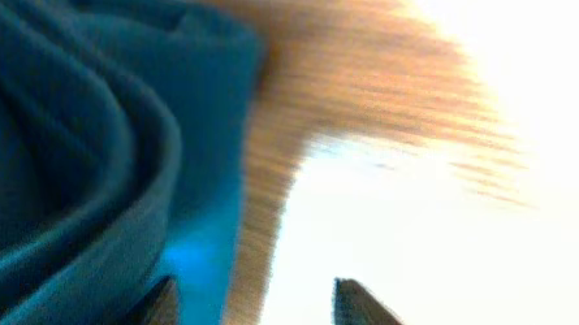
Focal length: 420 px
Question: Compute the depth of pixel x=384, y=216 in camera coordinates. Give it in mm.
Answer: 129

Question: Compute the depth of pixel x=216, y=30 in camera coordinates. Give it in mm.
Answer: 126

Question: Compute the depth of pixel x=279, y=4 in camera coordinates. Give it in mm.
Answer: 126

